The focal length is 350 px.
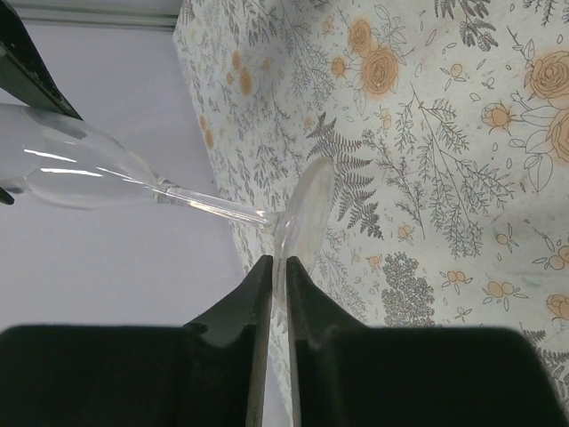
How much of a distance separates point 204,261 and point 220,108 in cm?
29.6

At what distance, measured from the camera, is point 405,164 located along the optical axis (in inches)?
12.52

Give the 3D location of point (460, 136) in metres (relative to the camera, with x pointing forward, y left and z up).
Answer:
(0.269, -0.136, 0.064)

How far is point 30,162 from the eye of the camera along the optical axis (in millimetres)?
194

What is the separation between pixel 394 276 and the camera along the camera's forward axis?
1.189 feet

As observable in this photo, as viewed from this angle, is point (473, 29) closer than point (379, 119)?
Yes

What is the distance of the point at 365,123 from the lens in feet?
1.135

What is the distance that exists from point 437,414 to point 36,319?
0.673 metres

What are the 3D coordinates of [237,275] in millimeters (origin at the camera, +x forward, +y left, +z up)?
(721, 102, -119)

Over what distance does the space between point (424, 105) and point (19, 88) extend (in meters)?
0.289

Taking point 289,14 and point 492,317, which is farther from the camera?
point 289,14

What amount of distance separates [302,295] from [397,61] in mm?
272

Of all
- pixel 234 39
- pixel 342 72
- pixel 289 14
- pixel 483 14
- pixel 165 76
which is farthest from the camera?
pixel 165 76

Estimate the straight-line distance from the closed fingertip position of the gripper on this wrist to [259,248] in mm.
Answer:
475

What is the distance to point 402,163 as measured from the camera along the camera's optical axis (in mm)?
321

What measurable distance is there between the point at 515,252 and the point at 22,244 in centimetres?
67.1

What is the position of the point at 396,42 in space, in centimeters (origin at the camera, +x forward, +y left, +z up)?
(29.6, -9.5, 15.2)

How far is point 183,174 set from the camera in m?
0.710

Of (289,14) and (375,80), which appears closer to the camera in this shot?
(375,80)

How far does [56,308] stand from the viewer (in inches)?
22.01

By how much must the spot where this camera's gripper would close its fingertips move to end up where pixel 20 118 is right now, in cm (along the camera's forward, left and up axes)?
(5.6, 15.6, 7.8)

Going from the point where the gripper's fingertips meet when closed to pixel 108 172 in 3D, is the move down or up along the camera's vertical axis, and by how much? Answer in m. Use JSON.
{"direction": "up", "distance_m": 0.045}

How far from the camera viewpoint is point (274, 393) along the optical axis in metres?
0.701

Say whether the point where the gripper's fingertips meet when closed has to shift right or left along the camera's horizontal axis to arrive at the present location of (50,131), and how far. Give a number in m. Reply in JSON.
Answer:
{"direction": "left", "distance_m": 0.138}

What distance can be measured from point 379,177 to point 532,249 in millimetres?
147

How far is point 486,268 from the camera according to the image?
0.276m

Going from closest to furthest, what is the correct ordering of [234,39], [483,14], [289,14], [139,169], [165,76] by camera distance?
[139,169] < [483,14] < [289,14] < [234,39] < [165,76]
